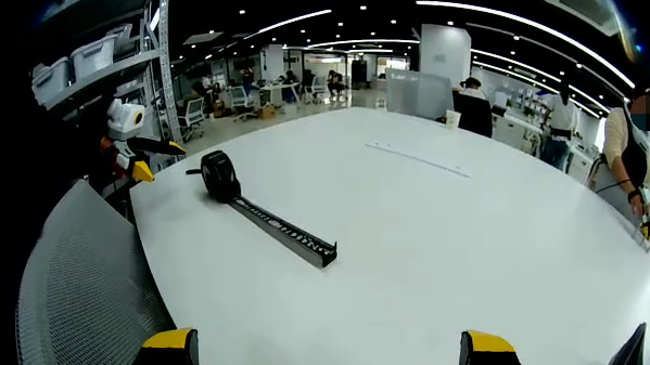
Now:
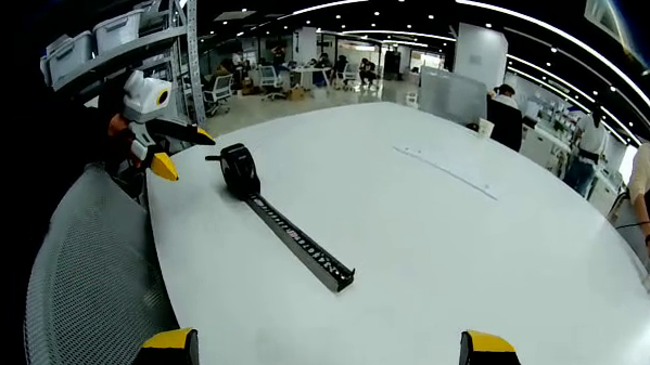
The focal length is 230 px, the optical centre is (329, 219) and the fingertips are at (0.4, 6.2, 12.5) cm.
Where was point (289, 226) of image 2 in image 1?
[270, 218]
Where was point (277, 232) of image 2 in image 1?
[260, 224]
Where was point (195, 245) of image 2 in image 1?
[183, 246]
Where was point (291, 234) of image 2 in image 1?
[273, 224]
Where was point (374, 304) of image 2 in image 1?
[360, 276]
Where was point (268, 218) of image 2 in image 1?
[250, 214]
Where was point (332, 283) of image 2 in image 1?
[317, 259]
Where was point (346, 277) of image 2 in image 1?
[329, 252]
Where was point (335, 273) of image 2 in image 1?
[319, 250]
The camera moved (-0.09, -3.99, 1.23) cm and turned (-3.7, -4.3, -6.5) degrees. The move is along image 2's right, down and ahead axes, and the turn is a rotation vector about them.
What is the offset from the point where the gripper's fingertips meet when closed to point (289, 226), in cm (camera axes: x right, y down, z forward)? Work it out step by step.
In image 1: (270, 218)
Lens distortion: small
Corrected for the turn = (270, 218) rotated by (3.7, 4.3, 6.5) degrees = (289, 198)
Shift in y = 198 − 226 = -28 px
Pixels from centre = 198 − 219 = -21 px
Depth = (focal length × move down − pixels from centre × move ahead) / shift = (230 × (-3.99) − (-21) × 1.23) / (-28) = (-917.7 − (-25.83)) / (-28) = -891.87 / (-28) = 31.9 cm
Right of the camera ≈ -5.7 cm
Down from the camera ≈ 1.0 cm
From the fingertips = (right, down, depth) − fingertips = (-5.7, 1.0, 31.9) − (0.4, 6.2, 12.5) = (-6.1, -5.2, 19.4) cm
Between the fingers? no
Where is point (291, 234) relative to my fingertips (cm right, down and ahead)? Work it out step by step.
In image 1: (273, 224)
Lens distortion: small
Corrected for the turn = (273, 224) rotated by (3.7, 4.3, 6.5) degrees = (292, 204)
Shift in y = 204 − 234 = -30 px
Pixels from centre = 204 − 219 = -15 px
Depth = (focal length × move down − pixels from centre × move ahead) / shift = (230 × (-3.99) − (-15) × 1.23) / (-30) = (-917.7 − (-18.45)) / (-30) = -899.25 / (-30) = 30.0 cm
Right of the camera = (x − centre x) × depth / focal length = (291 − 329) × 30.0 / 230 = -5.0 cm
Down from the camera = (y − centre y) × depth / focal length = (234 − 219) × 30.0 / 230 = 2.0 cm
From the fingertips = (right, down, depth) − fingertips = (-5.0, 2.0, 30.0) − (0.4, 6.2, 12.5) = (-5.4, -4.2, 17.5) cm
Between the fingers? no
